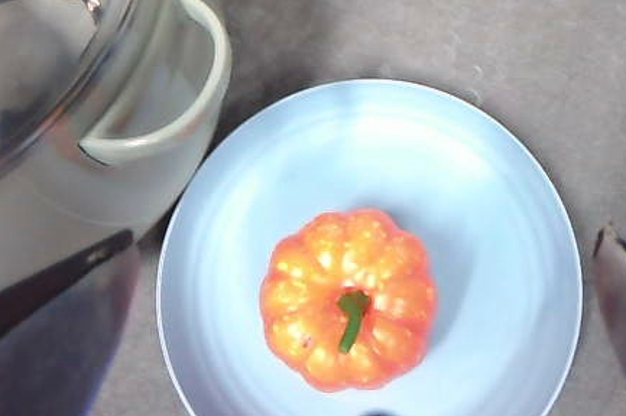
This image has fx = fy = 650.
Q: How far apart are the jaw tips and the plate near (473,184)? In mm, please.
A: About 218 mm straight-line.
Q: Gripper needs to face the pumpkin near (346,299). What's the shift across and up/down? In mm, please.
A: Move the gripper 9 mm left and 94 mm down.
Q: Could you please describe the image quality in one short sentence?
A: The image is bright but somewhat soft and grainy, with little fine detail.
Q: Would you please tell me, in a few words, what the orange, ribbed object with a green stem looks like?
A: A small pumpkin
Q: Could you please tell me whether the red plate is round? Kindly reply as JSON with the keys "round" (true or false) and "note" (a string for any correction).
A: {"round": true, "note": "The plate is light blue, not red."}
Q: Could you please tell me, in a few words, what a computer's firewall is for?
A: Blocking unwanted network traffic
